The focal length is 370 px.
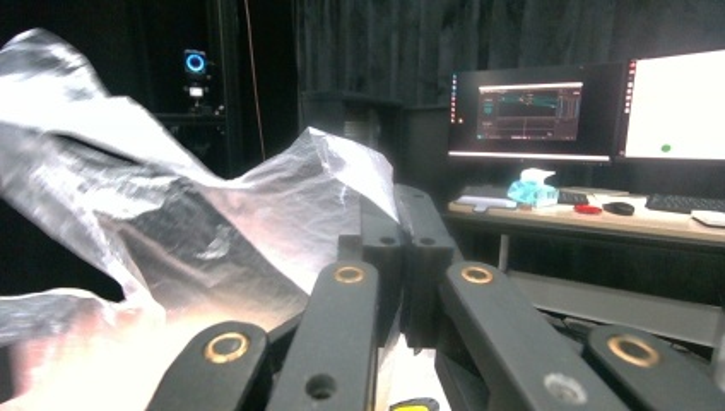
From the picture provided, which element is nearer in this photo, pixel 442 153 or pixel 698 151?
pixel 698 151

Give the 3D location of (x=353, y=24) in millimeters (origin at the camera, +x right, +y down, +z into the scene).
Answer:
(-54, -1104, 2269)

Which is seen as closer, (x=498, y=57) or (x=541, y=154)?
(x=541, y=154)

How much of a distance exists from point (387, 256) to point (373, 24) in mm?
2382

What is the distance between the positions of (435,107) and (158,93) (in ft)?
3.916

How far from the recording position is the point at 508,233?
102.0 centimetres

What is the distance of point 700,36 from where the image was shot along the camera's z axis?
146.2 cm

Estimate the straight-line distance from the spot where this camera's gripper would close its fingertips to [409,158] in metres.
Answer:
1.769

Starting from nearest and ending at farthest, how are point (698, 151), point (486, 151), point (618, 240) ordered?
point (618, 240), point (698, 151), point (486, 151)

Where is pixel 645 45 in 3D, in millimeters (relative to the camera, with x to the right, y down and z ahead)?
(1198, -675, 1559)

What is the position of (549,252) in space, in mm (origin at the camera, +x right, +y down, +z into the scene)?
(772, 194, 1522)

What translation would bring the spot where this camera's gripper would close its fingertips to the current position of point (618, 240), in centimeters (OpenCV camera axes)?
(64.9, 8.4, 83.6)

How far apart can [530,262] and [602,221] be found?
22.49 inches

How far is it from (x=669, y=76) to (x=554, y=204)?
0.552 metres

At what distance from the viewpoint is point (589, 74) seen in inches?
51.79

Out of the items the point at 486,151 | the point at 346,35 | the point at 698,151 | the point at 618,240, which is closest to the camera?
the point at 618,240

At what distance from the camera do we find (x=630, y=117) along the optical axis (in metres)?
1.270

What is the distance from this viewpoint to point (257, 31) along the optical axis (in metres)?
1.660

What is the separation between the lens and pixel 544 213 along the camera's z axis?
1115 mm

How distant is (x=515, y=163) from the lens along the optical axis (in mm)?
1529

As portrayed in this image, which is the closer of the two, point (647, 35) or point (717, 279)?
point (717, 279)

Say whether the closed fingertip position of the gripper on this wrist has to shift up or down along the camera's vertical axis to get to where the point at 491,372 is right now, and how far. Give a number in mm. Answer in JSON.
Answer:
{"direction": "down", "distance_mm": 18}

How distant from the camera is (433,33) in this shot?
80.24 inches

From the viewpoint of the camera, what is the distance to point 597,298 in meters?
1.459

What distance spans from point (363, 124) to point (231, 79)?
2.037 feet

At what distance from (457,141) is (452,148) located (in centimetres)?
3.6

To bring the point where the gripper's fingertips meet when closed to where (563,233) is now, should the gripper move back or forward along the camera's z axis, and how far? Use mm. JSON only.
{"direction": "forward", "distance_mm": 862}
